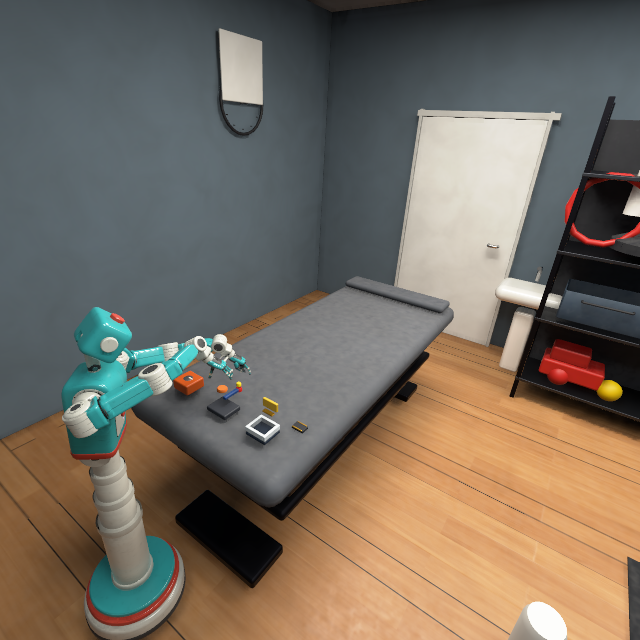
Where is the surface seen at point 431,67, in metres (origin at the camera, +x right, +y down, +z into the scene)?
(1.019, -2.308, 3.531)

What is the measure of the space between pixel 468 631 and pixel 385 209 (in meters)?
3.631

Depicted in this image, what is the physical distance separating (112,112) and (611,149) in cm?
337.4

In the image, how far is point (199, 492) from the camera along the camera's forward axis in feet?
7.366

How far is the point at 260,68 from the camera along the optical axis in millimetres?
3283

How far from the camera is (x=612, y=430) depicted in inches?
115.63

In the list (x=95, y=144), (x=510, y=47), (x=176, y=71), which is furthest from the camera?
(x=510, y=47)

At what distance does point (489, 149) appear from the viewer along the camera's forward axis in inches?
134.41

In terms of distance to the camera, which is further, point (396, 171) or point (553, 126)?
point (396, 171)

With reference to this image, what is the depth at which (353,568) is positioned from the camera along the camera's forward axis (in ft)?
6.238

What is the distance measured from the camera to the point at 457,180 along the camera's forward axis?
11.974 ft

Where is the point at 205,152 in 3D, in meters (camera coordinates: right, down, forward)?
(-0.934, -1.366, 3.149)

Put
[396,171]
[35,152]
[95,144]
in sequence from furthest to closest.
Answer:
[396,171]
[95,144]
[35,152]

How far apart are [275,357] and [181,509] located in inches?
39.81

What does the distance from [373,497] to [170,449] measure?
4.373 ft

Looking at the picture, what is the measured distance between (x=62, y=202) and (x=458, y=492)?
3.027 meters

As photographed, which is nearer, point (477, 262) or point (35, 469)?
point (35, 469)

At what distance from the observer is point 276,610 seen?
171.7cm

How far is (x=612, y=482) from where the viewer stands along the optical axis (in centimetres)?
248.0

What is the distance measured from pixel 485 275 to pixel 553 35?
194.5 cm

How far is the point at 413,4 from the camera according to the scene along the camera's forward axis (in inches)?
135.70

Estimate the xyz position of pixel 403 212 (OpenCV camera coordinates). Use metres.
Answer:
(0.895, -1.152, 4.139)

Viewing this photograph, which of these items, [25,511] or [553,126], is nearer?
[25,511]
